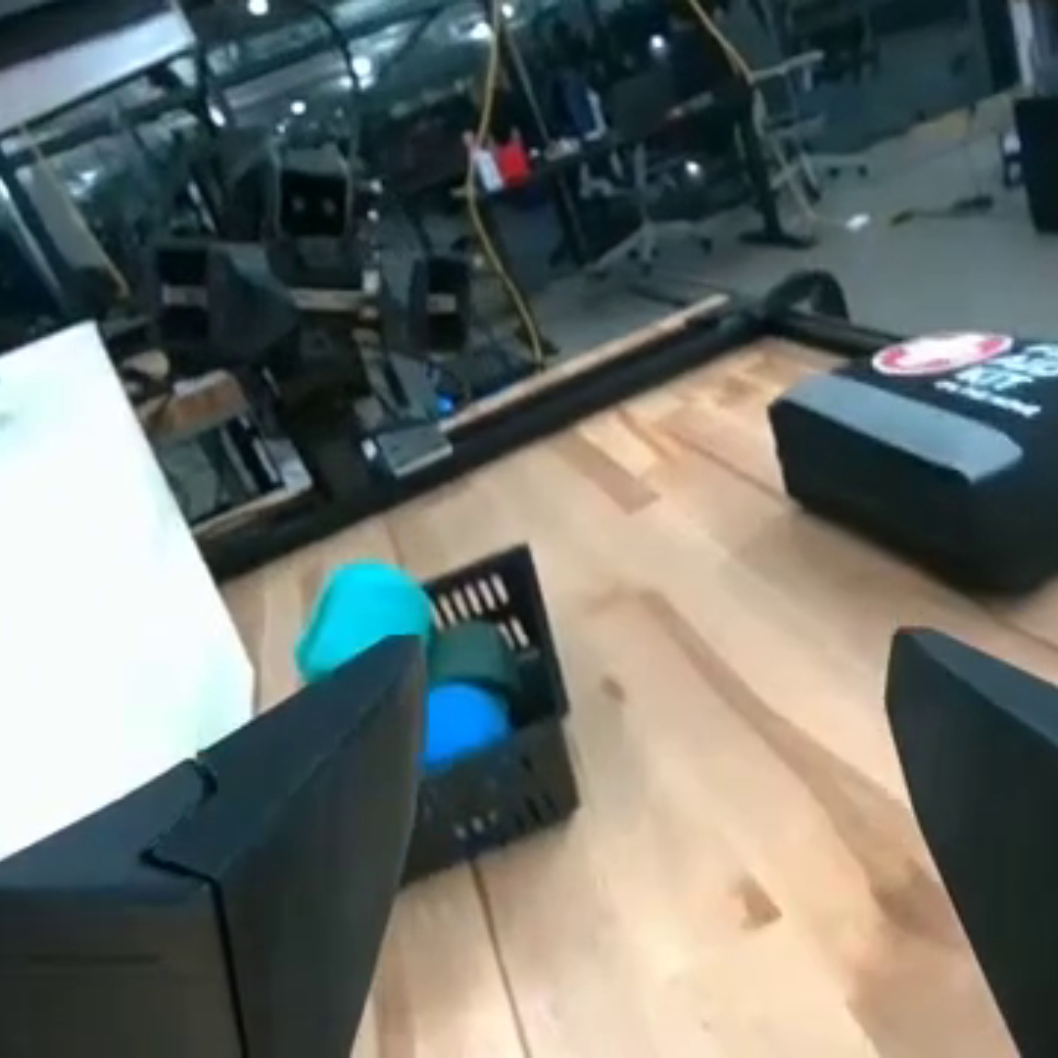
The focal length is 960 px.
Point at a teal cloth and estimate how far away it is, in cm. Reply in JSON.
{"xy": [374, 603], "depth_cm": 40.7}
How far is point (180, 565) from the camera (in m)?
0.523
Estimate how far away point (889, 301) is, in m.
3.549
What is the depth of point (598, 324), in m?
4.645
